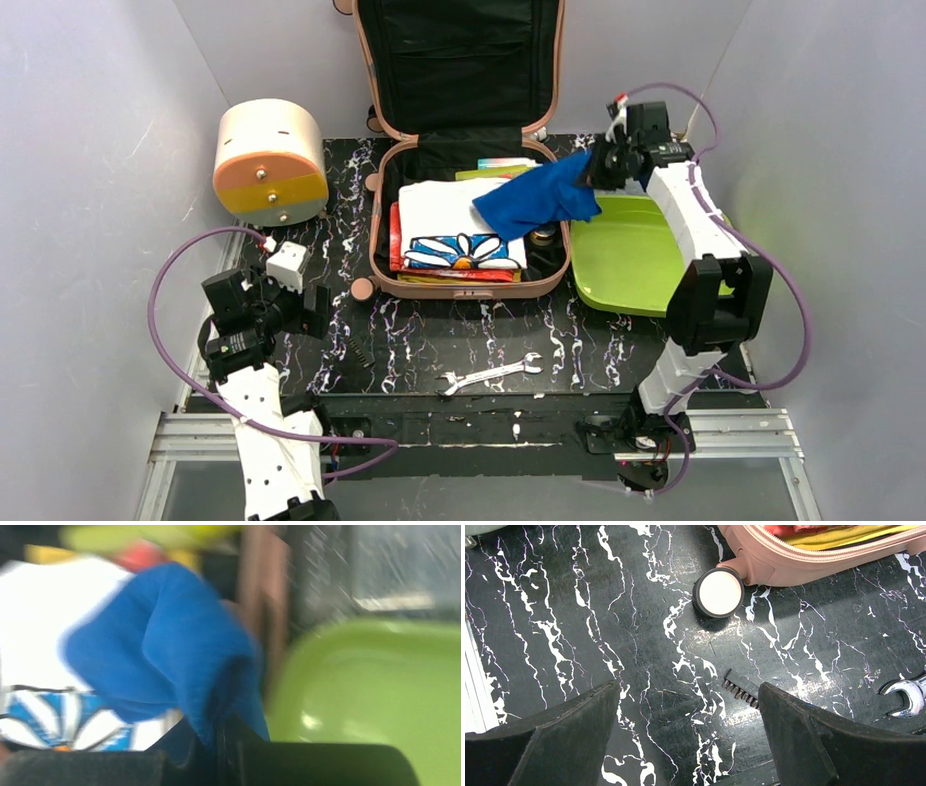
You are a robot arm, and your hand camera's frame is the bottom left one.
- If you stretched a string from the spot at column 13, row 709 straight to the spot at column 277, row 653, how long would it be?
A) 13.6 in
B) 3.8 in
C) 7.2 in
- A) 13.6 in
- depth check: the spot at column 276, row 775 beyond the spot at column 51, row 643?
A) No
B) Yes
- A) No
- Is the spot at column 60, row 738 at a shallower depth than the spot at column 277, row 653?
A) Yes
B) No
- B) No
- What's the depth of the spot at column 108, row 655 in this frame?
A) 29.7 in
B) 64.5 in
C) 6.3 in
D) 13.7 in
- C) 6.3 in
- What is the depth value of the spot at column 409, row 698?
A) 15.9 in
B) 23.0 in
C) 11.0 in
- C) 11.0 in
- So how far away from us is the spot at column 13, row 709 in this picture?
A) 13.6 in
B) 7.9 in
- A) 13.6 in
